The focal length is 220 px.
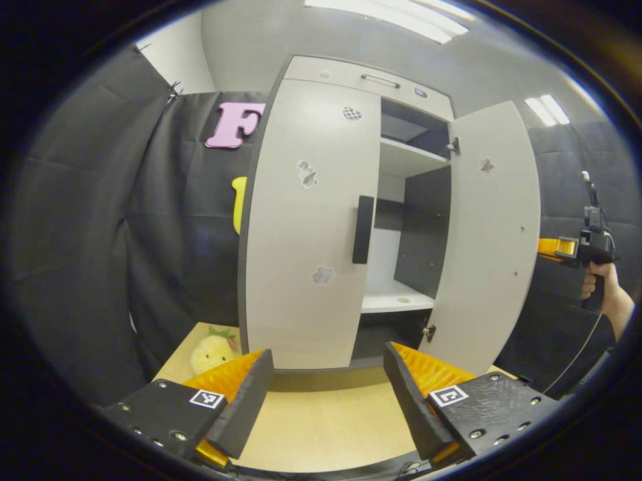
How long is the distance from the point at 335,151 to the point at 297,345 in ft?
1.071

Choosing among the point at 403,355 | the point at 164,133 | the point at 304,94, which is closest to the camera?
the point at 403,355

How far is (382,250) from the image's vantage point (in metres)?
0.574

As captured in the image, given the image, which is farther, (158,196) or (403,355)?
(158,196)

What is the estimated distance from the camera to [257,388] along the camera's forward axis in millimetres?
91

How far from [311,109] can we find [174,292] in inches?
26.91

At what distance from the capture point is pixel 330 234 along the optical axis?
0.280 meters

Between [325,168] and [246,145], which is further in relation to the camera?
[246,145]

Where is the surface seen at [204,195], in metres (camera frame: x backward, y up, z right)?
(-0.591, 0.162, -0.367)

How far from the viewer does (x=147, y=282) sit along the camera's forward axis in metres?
0.499

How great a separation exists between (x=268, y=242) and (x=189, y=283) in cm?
50.3

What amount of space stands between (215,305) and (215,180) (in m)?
0.465

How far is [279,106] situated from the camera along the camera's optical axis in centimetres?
24.7

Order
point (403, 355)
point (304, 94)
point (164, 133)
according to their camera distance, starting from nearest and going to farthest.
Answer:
1. point (403, 355)
2. point (304, 94)
3. point (164, 133)

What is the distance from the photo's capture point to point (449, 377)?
2.98 inches

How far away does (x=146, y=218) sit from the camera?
49.6cm

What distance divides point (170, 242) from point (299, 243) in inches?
20.28

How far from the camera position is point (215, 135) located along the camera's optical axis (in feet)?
1.936

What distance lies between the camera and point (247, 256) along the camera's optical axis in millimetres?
263

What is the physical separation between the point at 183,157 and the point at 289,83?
0.510m

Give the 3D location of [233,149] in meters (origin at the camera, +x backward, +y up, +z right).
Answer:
(-0.619, 0.347, -0.295)

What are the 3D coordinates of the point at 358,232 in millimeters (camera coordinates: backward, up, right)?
(-272, 12, 48)

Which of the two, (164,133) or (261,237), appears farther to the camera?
(164,133)
